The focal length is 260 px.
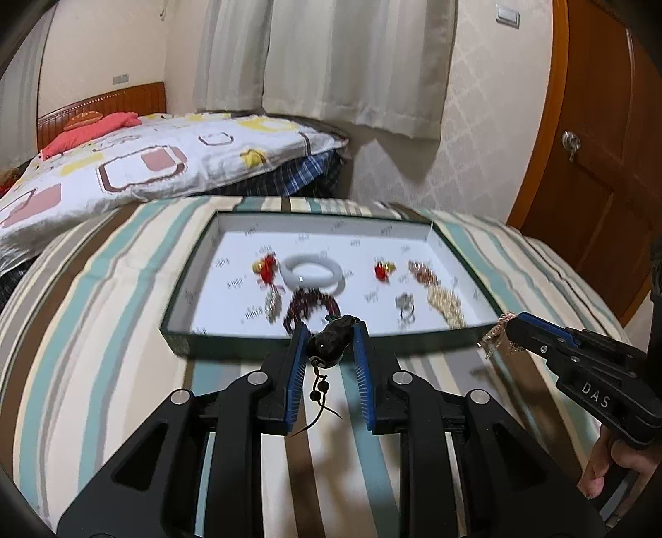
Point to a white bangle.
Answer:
(313, 273)

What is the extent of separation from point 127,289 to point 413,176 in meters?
0.971

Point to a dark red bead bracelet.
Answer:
[310, 308]

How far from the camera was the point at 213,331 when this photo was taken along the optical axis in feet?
0.694

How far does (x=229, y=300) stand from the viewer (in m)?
0.244

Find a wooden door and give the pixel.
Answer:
[600, 166]

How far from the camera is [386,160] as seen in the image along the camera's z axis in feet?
3.131

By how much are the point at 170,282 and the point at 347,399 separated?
0.739 feet

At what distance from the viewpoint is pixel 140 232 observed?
318mm

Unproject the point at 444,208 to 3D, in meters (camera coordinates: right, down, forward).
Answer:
(0.439, -0.228, 0.907)

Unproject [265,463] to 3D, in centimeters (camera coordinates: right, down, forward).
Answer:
(-4.5, 13.3, 13.0)

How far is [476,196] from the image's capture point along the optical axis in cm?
80.8

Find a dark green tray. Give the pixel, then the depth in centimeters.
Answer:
[232, 346], 17.9 centimeters

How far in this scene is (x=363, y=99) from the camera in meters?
0.833

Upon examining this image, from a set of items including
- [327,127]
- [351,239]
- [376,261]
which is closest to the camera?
[376,261]

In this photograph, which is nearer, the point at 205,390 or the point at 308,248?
the point at 205,390

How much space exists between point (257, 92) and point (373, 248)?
1216 millimetres

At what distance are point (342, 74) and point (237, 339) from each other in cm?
98.9

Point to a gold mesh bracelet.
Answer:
(495, 333)

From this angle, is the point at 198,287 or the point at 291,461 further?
the point at 198,287

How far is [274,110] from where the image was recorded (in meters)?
1.040

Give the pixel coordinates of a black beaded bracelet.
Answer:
[331,344]

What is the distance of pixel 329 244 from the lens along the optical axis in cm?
35.2
